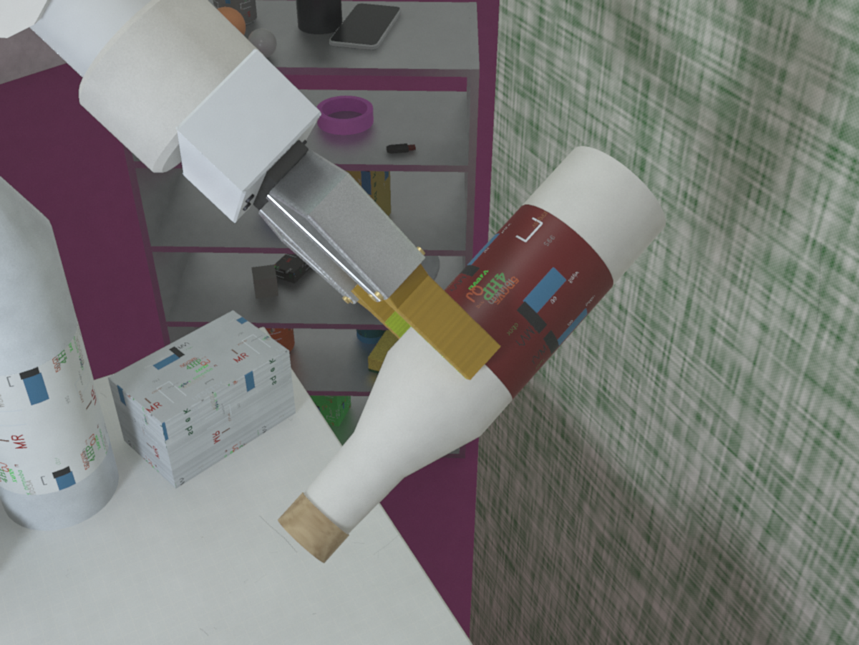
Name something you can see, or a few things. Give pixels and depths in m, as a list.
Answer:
- box (203, 397): 0.777 m

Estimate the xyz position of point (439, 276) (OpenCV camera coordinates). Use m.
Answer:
(0.018, -0.085, 1.903)

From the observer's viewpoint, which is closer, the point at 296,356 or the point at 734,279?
the point at 734,279

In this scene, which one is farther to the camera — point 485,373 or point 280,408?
point 280,408

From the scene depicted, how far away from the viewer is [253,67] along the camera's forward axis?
1.329 feet

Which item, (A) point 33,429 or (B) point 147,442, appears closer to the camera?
(A) point 33,429

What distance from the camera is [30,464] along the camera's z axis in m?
0.72

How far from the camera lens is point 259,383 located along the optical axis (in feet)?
2.67

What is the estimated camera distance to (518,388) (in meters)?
0.48

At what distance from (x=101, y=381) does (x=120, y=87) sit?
51.6cm

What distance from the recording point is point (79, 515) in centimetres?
76.7

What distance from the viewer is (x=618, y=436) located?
0.94 m

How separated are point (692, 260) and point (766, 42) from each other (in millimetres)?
182

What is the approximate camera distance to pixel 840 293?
640 mm

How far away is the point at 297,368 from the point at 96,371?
52.9 centimetres

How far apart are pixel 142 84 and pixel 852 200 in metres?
0.42

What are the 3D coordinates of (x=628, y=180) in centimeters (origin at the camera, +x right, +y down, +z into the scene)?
(9.4, -6.7, 47.9)

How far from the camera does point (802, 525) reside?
29.14 inches
